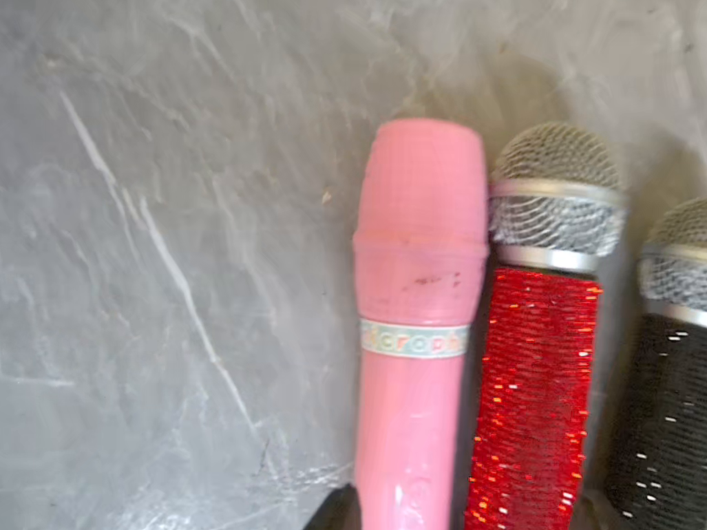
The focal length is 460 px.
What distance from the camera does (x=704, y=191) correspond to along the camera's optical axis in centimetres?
18.5

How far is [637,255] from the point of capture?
7.24 inches

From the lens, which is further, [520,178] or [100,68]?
[100,68]

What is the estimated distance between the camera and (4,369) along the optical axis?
177mm

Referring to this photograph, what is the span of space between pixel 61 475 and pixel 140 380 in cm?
3.5

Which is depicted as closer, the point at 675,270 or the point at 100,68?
the point at 675,270

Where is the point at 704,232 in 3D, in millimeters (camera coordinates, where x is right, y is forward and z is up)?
(126, 142, 11)

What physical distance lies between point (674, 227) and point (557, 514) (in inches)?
4.18

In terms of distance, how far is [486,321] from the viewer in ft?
0.546

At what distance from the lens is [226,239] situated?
180 mm

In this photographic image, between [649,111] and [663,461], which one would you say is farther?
[649,111]

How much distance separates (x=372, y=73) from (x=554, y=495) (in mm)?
158

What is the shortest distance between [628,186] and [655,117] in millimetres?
34

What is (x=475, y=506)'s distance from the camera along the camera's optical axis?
0.502 feet

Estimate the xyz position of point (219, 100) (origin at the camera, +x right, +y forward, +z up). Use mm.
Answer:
(-45, 181, 56)

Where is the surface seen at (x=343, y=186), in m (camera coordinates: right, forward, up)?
(-0.002, 0.181, 0.029)

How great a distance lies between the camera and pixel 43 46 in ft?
0.589

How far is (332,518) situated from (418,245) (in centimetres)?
7.4

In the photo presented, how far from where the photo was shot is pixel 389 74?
18.3 cm

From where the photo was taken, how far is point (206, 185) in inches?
7.09

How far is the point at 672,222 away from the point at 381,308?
11.6 centimetres
